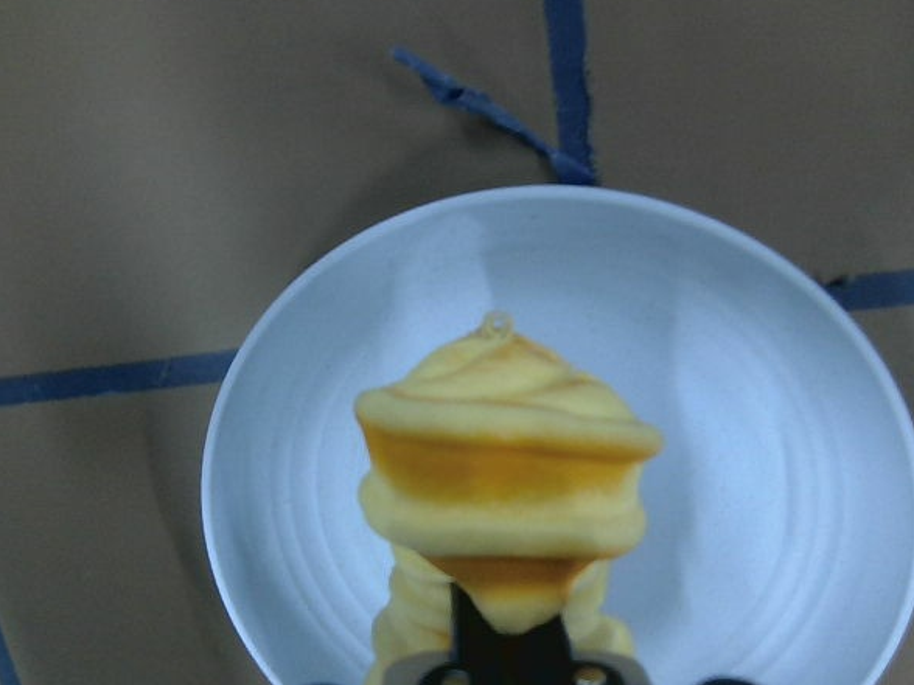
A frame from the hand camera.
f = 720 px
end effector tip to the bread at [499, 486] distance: 52 mm
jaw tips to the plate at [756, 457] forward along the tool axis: 55 mm
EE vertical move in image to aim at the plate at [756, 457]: up
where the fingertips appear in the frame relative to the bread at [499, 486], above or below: below
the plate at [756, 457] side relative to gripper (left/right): right
